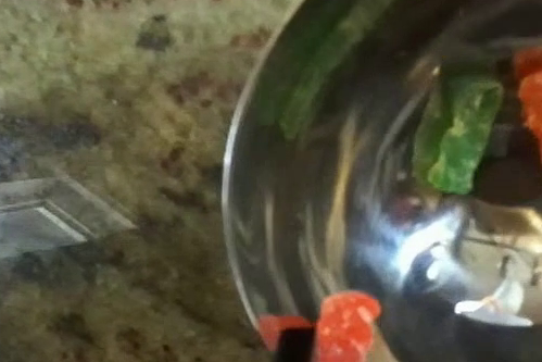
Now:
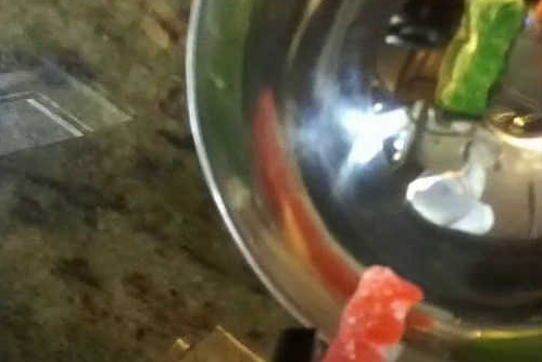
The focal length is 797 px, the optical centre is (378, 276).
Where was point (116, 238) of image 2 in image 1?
[113, 293]
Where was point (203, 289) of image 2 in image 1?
[195, 344]
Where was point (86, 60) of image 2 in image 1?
[95, 123]
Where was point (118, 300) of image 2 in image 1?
[111, 356]
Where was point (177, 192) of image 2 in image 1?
[175, 248]
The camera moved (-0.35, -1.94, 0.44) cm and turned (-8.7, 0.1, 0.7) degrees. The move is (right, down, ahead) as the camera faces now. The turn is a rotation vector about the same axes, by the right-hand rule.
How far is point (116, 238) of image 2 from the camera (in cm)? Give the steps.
Match in image 1: (113, 293)
Lens distortion: small
Corrected for the turn = (113, 293) rotated by (8.7, -0.1, -0.7) degrees = (109, 175)
Shift in y = 175 - 238 = -63 px
Pixels from centre = 175 - 276 = -101 px
Depth = (focal length * move down - pixels from centre * move ahead) / shift = (797 * (-1.94) - (-101) * 0.44) / (-63) = (-1546.18 - (-44.44)) / (-63) = -1501.74 / (-63) = 23.8 cm
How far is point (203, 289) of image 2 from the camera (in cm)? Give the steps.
Match in image 1: (195, 344)
Lens distortion: small
Corrected for the turn = (195, 344) rotated by (8.7, -0.1, -0.7) degrees = (194, 225)
Shift in y = 225 - 289 = -64 px
Pixels from centre = 225 - 276 = -51 px
Depth = (focal length * move down - pixels from centre * move ahead) / shift = (797 * (-1.94) - (-51) * 0.44) / (-64) = (-1546.18 - (-22.44)) / (-64) = -1523.74 / (-64) = 23.8 cm
